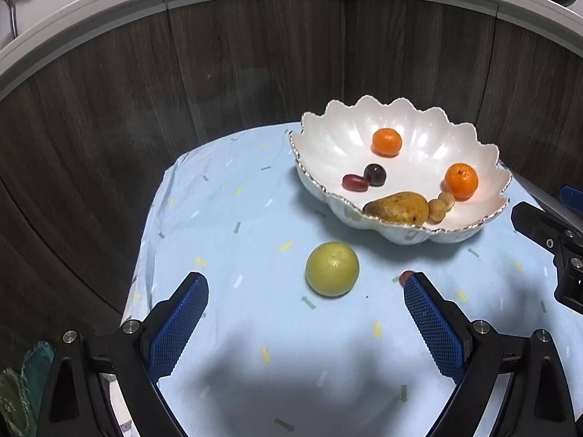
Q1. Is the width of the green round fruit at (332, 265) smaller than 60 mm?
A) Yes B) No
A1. A)

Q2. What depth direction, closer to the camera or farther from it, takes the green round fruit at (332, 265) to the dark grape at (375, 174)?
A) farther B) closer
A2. A)

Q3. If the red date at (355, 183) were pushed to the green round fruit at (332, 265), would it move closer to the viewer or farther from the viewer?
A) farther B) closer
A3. B)

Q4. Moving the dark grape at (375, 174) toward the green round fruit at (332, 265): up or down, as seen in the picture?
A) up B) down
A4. B)

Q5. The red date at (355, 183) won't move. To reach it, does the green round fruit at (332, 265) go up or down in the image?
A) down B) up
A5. B)

